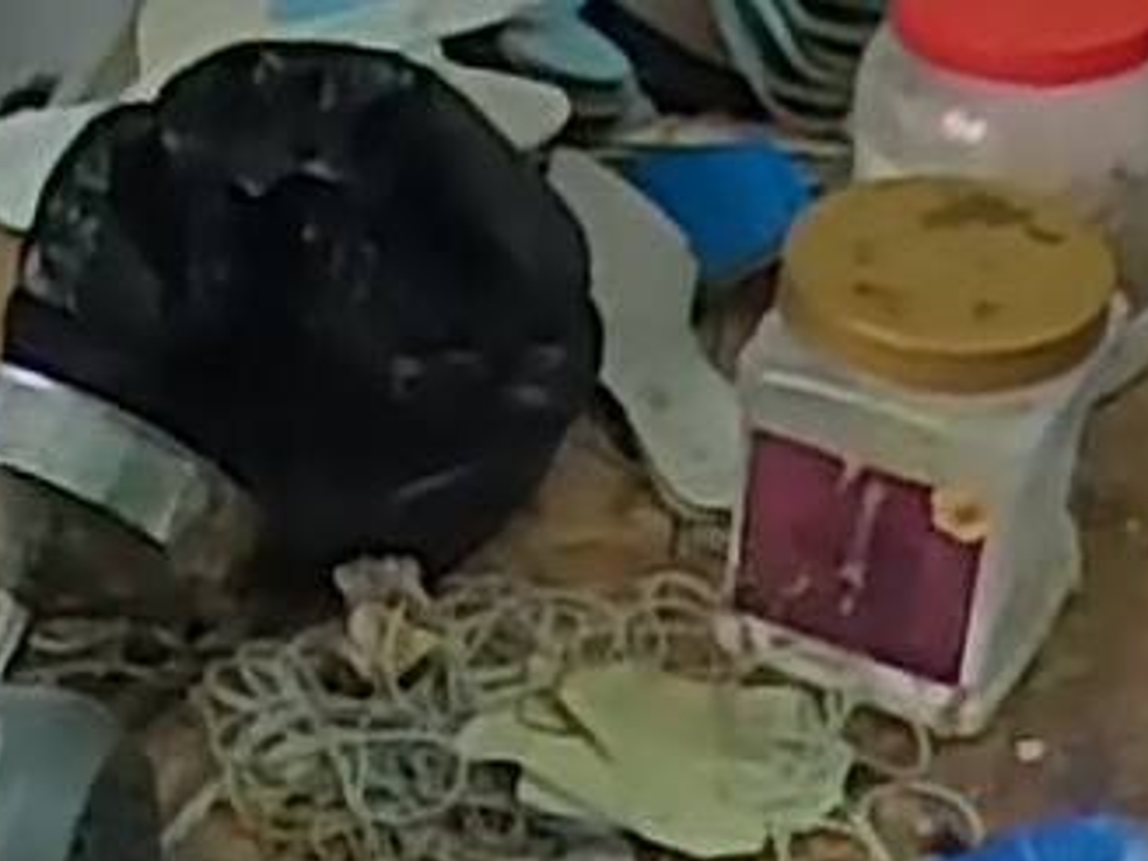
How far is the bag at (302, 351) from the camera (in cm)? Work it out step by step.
Edges: (92, 119), (519, 508)
Actual span ≈ 24.1 cm
Apparent span = √((519 - 92)² + (508 - 119)²) = 578 px
Focal length ≈ 2580 px
Depth = focal length · actual span / apparent span = 2580 · 24.1 / 578 = 107.6 cm
